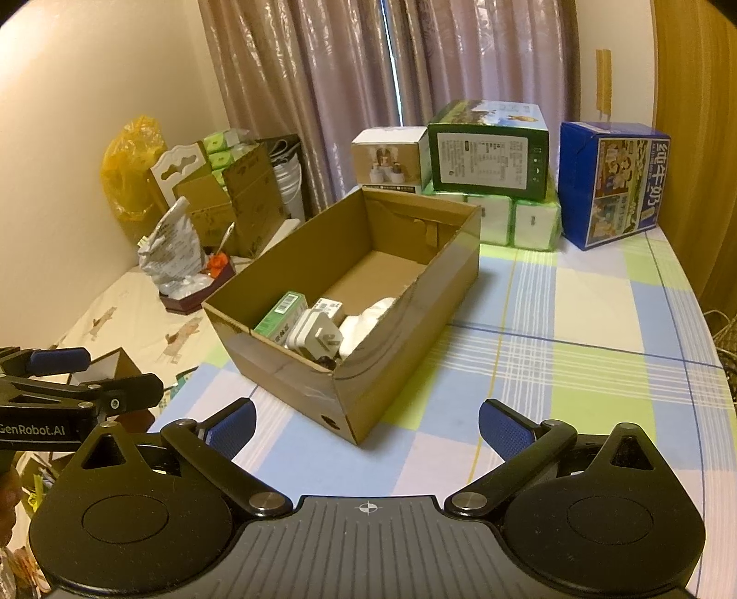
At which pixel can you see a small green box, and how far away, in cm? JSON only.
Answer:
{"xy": [281, 316], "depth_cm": 44.9}

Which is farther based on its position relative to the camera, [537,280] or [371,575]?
[537,280]

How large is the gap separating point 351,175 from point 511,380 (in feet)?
5.17

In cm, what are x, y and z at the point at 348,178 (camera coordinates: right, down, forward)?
(-10.3, -74.3, 172.3)

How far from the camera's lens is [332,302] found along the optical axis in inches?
19.71

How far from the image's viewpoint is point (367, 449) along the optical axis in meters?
0.36

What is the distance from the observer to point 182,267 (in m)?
1.11

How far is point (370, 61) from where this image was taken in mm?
1252

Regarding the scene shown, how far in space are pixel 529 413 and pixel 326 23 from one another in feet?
5.65

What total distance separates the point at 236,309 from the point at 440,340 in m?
0.27

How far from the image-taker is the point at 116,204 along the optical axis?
4.022ft

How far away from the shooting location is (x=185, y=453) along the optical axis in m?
0.07

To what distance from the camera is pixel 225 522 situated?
0.05 meters

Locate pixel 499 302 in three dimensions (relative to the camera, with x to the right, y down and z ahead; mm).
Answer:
(198, -23, 492)

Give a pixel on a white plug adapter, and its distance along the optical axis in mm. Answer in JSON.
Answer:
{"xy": [318, 341], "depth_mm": 418}

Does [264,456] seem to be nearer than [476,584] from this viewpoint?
No

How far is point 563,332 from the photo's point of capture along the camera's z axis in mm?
427

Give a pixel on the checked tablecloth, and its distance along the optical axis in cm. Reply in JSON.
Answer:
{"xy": [576, 360], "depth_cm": 39.0}

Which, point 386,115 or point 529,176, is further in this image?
point 386,115

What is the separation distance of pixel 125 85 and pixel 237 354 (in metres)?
1.72

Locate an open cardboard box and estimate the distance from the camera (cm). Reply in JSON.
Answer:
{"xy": [392, 364], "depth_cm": 36.0}
